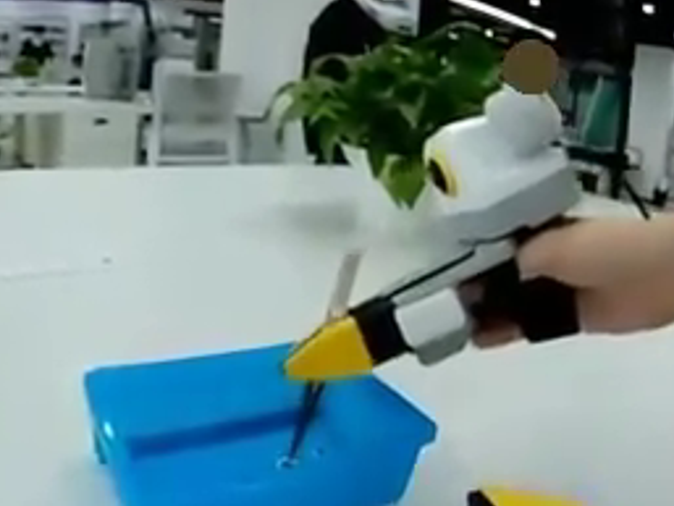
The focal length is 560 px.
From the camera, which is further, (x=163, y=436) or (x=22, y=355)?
(x=22, y=355)

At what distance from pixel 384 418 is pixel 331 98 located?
0.587m

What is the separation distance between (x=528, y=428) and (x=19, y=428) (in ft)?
1.184

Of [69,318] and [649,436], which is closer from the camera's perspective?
[649,436]

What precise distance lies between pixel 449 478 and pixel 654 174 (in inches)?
253.95

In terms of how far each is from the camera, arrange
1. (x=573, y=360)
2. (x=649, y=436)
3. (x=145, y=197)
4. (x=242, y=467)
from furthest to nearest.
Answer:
(x=145, y=197) → (x=573, y=360) → (x=649, y=436) → (x=242, y=467)

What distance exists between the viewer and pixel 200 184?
1041 mm

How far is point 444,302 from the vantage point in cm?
26.1

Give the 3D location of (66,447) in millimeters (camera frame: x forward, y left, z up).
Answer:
(291, 157, -121)

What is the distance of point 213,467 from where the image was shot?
0.991 ft

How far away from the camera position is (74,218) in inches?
28.66

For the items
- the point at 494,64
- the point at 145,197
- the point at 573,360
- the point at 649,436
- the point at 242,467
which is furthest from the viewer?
the point at 145,197

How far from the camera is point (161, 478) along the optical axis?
0.926ft

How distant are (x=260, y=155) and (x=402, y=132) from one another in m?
2.388

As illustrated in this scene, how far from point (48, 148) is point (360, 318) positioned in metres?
2.950

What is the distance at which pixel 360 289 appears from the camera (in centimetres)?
62.9

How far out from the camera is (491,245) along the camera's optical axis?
10.79 inches

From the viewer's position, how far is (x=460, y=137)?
0.939 feet

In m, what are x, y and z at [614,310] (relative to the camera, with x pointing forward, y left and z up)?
(0.268, -0.150, -0.031)

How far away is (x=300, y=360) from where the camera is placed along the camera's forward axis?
0.921 ft

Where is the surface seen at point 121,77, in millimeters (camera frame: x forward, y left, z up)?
(3118, 1306, 1099)

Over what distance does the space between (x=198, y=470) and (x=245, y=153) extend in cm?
287.3

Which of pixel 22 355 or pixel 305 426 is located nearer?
pixel 305 426
